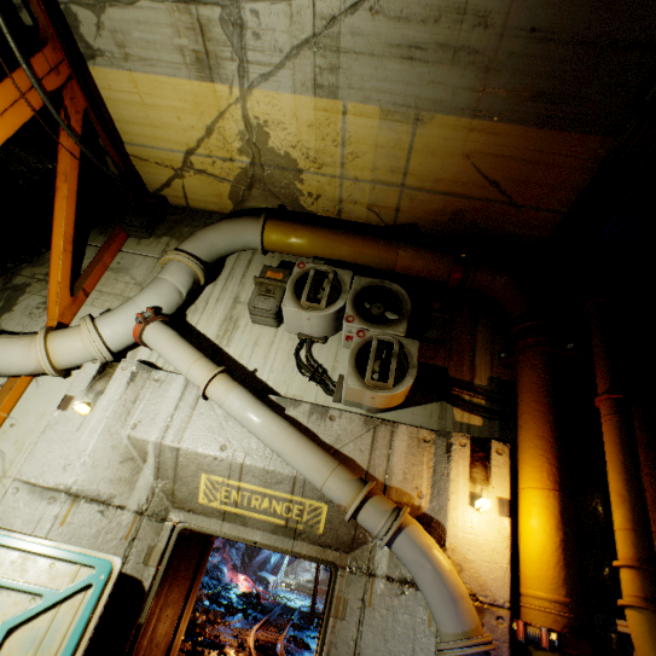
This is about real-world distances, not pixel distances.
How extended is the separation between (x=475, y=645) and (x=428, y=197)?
5086 millimetres

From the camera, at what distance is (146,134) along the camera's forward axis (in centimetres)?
576

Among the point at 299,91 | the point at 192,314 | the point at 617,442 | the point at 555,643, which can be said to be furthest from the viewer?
the point at 192,314

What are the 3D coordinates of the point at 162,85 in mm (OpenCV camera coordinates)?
(-2120, -3096, 5077)

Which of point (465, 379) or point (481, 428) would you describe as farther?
point (465, 379)

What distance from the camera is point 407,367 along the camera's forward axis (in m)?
4.65

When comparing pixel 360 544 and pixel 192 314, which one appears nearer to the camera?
pixel 360 544

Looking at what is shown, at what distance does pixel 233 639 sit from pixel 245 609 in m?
5.20

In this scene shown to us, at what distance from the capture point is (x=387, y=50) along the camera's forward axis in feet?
13.8

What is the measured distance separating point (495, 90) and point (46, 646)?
266 inches

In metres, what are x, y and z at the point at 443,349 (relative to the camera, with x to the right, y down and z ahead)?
(1.62, 0.31, 5.39)

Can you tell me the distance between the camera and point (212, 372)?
14.7ft

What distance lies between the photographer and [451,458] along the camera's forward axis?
4177 mm

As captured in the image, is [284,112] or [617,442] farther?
[284,112]

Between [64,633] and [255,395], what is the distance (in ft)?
8.61

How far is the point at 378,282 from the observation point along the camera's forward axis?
5230 millimetres

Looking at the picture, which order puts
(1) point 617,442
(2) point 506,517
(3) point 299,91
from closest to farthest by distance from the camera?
1. (1) point 617,442
2. (2) point 506,517
3. (3) point 299,91

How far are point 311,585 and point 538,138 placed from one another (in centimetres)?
4467

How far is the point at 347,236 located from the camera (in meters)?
5.59

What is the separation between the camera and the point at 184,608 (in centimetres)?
520

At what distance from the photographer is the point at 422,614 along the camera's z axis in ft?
11.5

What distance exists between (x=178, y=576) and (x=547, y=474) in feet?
15.1

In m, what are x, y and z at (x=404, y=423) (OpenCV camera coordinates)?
(0.96, 1.21, 4.82)
